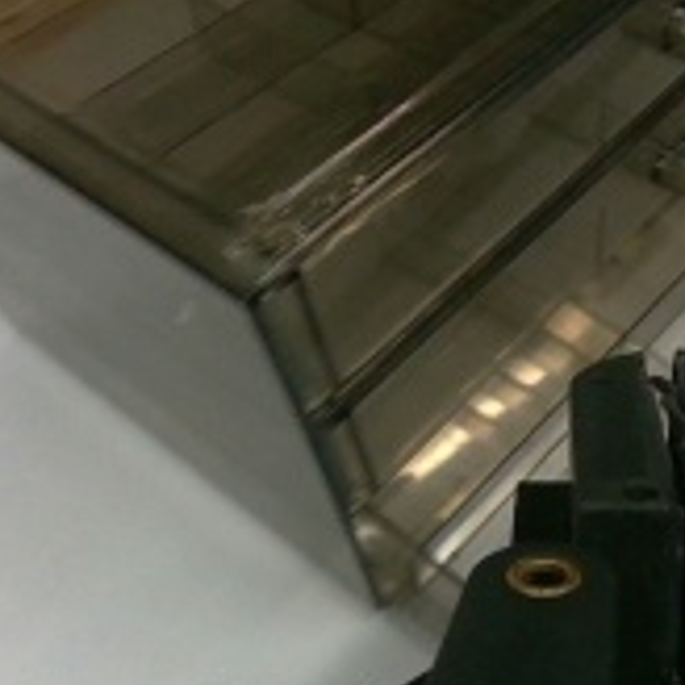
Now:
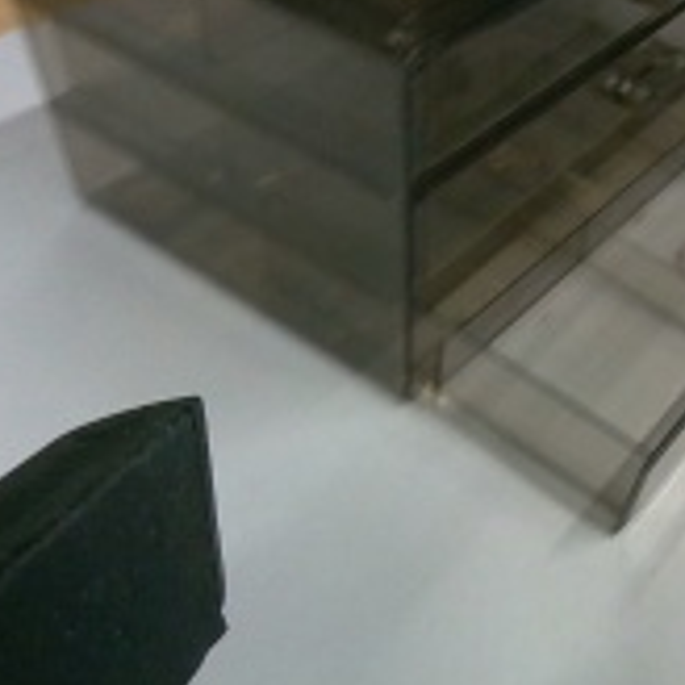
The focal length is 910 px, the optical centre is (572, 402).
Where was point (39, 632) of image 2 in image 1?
on the gripper
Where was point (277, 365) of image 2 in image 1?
[224, 556]
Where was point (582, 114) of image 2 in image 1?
[597, 218]
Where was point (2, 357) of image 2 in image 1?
out of view
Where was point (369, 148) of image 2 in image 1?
[243, 371]
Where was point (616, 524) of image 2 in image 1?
out of view
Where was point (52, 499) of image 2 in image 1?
on the gripper
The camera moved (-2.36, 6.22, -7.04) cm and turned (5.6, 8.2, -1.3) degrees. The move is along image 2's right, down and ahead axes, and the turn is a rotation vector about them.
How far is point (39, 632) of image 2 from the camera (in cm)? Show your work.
Same point in image 1: it moves with the camera, so can't triangulate
Depth ~ 6.4 cm
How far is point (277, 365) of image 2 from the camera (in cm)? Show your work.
Same point in image 1: (224, 556)
Lens distortion: small
With the camera's turn undone = (224, 556) rotated by (-5.6, -8.2, 1.3) degrees = (50, 654)
Disparity in y = 654 - 365 = 289 px
Pixels from centre = 654 - 402 = 252 px
Depth = (focal length * move down - pixels from centre * move ahead) / disparity = (910 * 6.22 - 252 * (-7.04)) / 289 = (5660.2 - (-1774.08)) / 289 = 7434.28 / 289 = 25.7 cm
